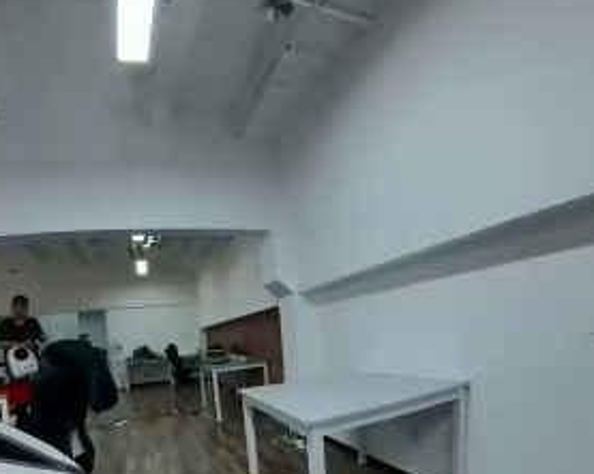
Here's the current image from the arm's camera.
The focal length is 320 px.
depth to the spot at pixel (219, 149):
3.3 m.
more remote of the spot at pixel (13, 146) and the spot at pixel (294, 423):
The spot at pixel (13, 146).
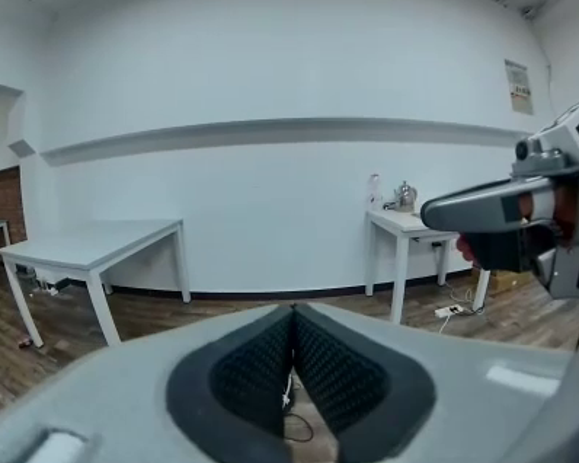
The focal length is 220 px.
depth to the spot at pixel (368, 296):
1.9 m.
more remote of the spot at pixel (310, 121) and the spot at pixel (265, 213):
The spot at pixel (265, 213).
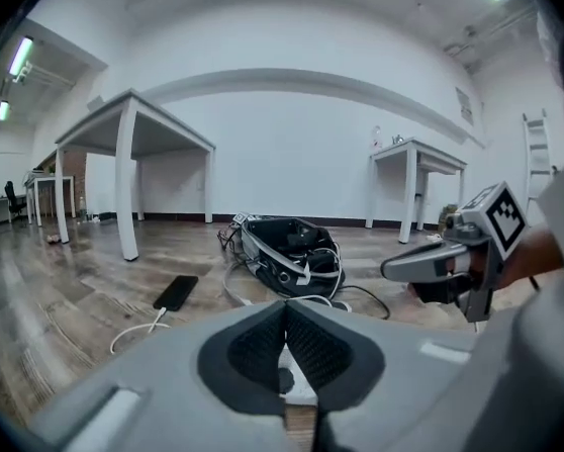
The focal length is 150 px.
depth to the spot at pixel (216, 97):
1.2 m.
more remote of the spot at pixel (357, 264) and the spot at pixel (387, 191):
The spot at pixel (387, 191).
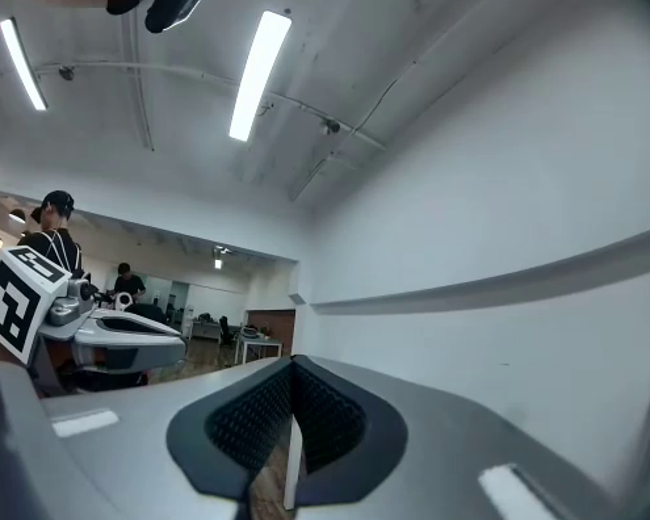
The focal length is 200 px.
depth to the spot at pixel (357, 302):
2.2 m.
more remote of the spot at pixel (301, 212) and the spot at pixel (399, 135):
The spot at pixel (301, 212).
